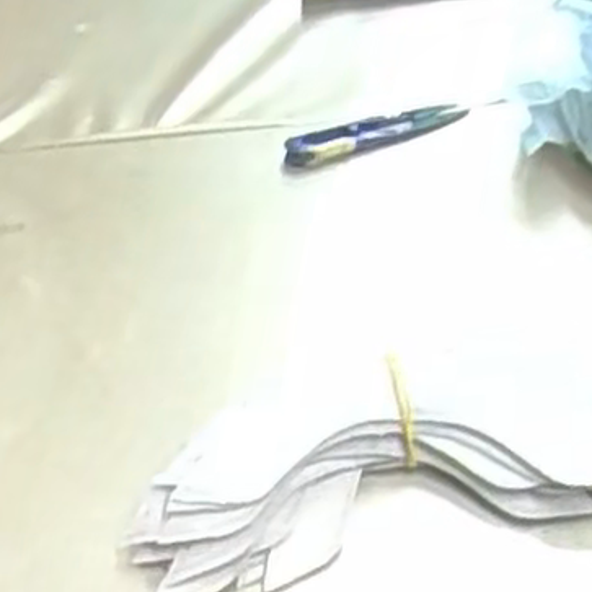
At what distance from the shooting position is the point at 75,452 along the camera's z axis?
472 mm

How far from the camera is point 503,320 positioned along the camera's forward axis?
1.753 feet

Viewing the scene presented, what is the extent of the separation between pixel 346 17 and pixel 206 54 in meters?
0.088

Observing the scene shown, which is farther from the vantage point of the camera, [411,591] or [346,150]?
[346,150]

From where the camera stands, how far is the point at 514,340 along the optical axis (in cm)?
53.3

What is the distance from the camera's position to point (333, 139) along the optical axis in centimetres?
59.4

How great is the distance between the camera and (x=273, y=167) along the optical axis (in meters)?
0.592

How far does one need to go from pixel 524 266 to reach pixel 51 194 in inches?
9.23

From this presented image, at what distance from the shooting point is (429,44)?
654 millimetres

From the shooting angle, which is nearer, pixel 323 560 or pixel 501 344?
pixel 323 560

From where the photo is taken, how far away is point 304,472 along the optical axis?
17.10 inches

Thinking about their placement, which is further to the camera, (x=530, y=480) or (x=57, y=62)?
(x=57, y=62)

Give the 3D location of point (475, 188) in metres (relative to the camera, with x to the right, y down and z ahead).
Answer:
(0.088, -0.053, 0.569)

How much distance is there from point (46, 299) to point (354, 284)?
140 millimetres

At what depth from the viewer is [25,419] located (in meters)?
0.484

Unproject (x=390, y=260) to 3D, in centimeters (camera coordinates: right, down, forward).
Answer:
(4.5, -1.7, 54.9)

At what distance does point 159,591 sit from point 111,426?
8.5 centimetres

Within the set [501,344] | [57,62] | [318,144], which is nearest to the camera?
[501,344]

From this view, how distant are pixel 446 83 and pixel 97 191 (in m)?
0.192

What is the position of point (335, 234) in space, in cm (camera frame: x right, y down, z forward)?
(1.9, -3.0, 56.1)

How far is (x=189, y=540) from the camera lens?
41.7 cm

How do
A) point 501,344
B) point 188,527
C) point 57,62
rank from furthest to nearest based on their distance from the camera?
1. point 57,62
2. point 501,344
3. point 188,527

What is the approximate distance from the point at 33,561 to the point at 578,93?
31.5cm
